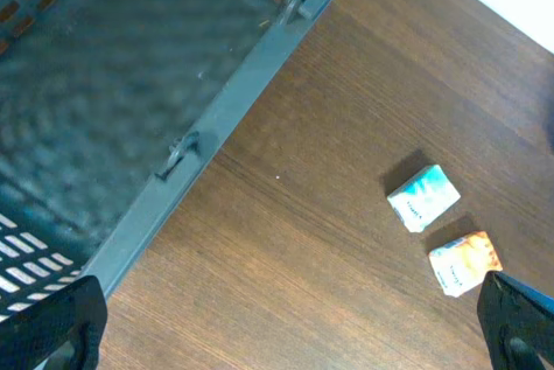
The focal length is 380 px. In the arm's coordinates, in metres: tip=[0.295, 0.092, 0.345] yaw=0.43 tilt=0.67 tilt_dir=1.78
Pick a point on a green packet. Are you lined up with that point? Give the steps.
Green packet: at (427, 194)
Spot straight below the gripper: (241, 246)
Gap right in the image: about 0.220 m
Gap up in the image: about 0.065 m
Image right, in the arm's axes = (cos(yaw), sin(yaw)) = (cos(0.43), sin(0.43)) = (0.909, 0.417)
Image up, in the arm's axes = (-sin(yaw), cos(yaw)) = (-0.417, 0.909)
Move = gap right * image right + gap up * image up = 0.220 * (0.909, 0.417) + 0.065 * (-0.417, 0.909) = (0.173, 0.151) m
Target = tip + move = (0.295, 0.092) + (0.173, 0.151) = (0.468, 0.243) m
Distance to move = sqrt(0.173^2 + 0.151^2) = 0.230 m
Lined up (within 0.02 m)? 0.230 >= 0.02, so no
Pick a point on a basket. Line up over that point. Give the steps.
Basket: at (105, 54)
Spot straight below the gripper: (241, 246)
Gap right in the image: about -0.161 m
Gap up in the image: about 0.212 m
Image right, in the arm's axes = (cos(yaw), sin(yaw)) = (cos(0.43), sin(0.43)) = (0.909, 0.417)
Image up, in the arm's axes = (-sin(yaw), cos(yaw)) = (-0.417, 0.909)
Move = gap right * image right + gap up * image up = -0.161 * (0.909, 0.417) + 0.212 * (-0.417, 0.909) = (-0.235, 0.126) m
Target = tip + move = (0.295, 0.092) + (-0.235, 0.126) = (0.060, 0.218) m
Distance to move = sqrt((-0.235)^2 + 0.126^2) = 0.267 m
Lined up before the move (within 0.02 m)? 0.267 >= 0.02, so no
